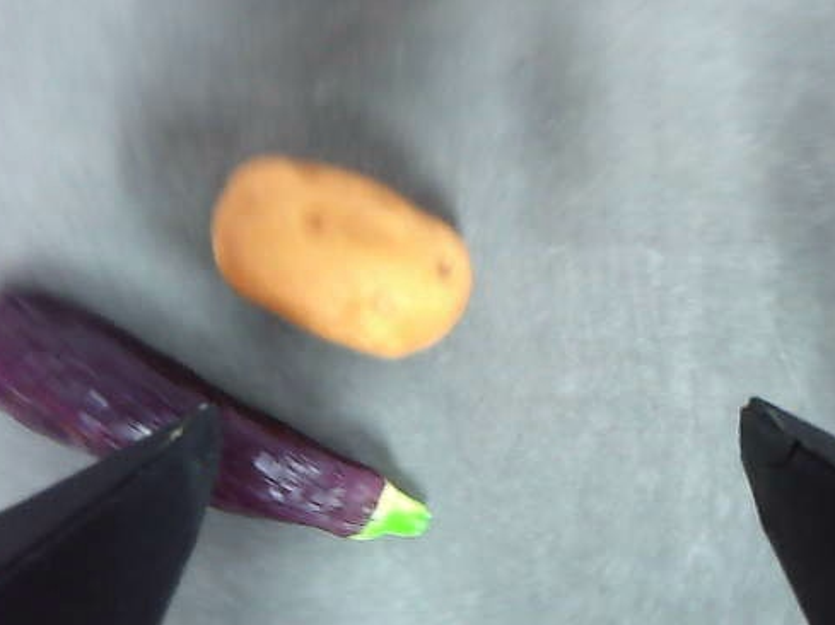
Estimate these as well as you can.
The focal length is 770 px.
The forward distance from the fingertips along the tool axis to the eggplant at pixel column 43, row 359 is 0.108 metres.
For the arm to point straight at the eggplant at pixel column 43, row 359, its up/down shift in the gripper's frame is 0.042 metres down.
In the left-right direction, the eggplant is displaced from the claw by 0.140 metres to the left.
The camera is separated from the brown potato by 0.256 metres.
